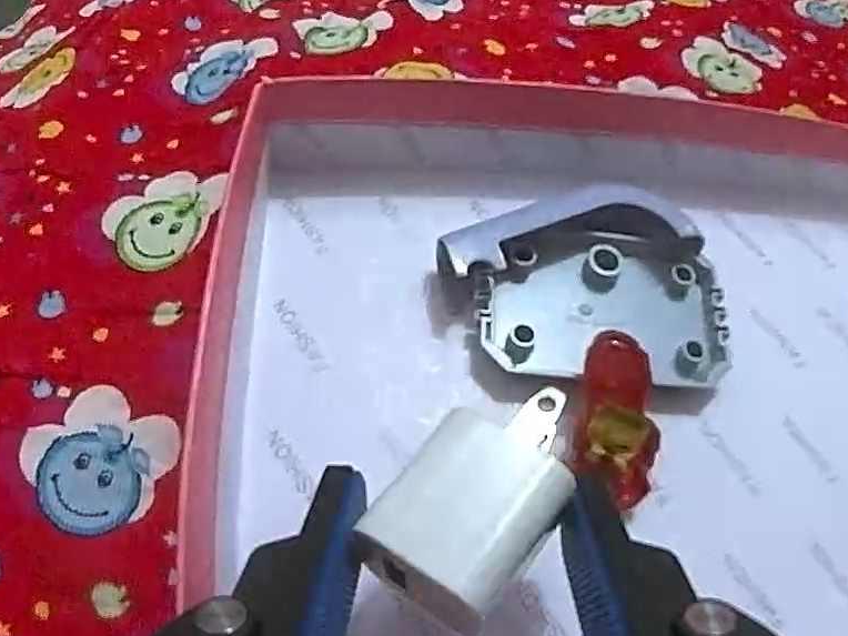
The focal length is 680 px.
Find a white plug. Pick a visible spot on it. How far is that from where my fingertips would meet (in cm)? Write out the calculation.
Where the fingertips would meet: pixel (455, 491), depth ≈ 13.1 cm
White plug: pixel (482, 494), depth ≈ 10.4 cm
Ahead = object depth − fingertip depth = 10.4 − 13.1 = -2.7 cm
Right of the fingertips ≈ 0.4 cm
Down from the fingertips ≈ -0.7 cm
Distance = √(ahead² + right² + down²) = √((-2.7)² + 0.4² + (-0.7)²) = 2.8 cm
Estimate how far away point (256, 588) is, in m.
0.09
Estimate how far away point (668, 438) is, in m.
0.16
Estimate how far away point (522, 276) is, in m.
0.17
